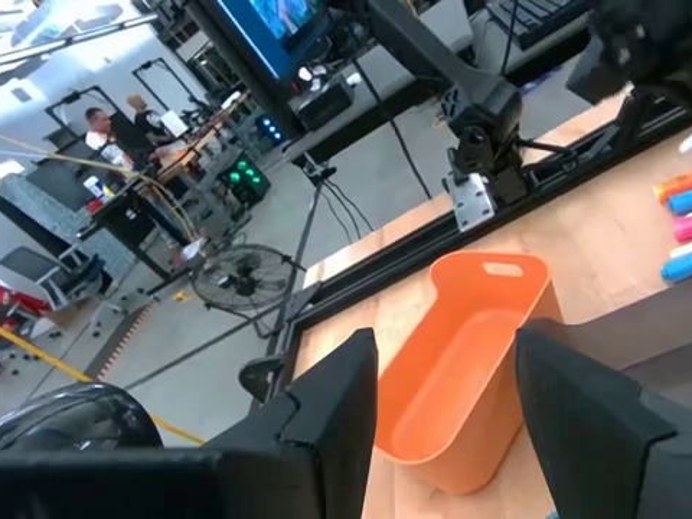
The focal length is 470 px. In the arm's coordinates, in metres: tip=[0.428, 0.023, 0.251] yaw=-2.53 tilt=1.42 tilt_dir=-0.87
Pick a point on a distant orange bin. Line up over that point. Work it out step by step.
Distant orange bin: at (467, 359)
Where the gripper would land: below the image
Error right in the image: about -0.082 m
Error up in the image: about 0.268 m
Image right, in the arm's axes = (cos(yaw), sin(yaw)) = (cos(-2.53), sin(-2.53)) = (-0.819, -0.574)
Image up, in the arm's axes = (-sin(yaw), cos(yaw)) = (0.574, -0.819)
Move = error right * image right + error up * image up = -0.082 * (-0.819, -0.574) + 0.268 * (0.574, -0.819) = (0.221, -0.172) m
Target = tip + move = (0.428, 0.023) + (0.221, -0.172) = (0.649, -0.149) m
Length of the move = sqrt(0.221^2 + (-0.172)^2) = 0.280 m
Lined up before moving (within 0.02 m)? 0.280 >= 0.02, so no
